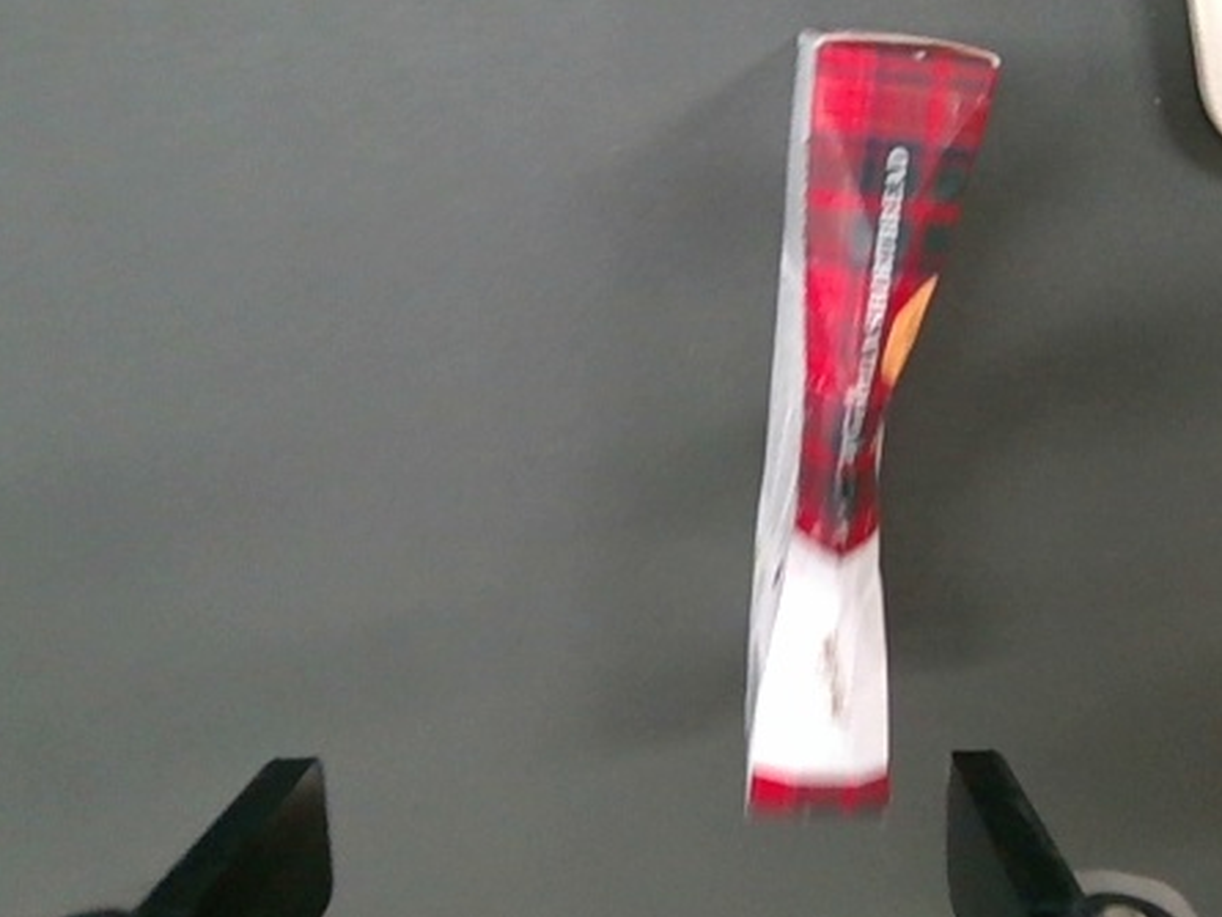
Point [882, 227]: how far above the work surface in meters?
around 0.112 metres

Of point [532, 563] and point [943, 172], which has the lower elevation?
point [532, 563]

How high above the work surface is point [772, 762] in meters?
around 0.101 metres

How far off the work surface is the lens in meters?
around 0.342 metres

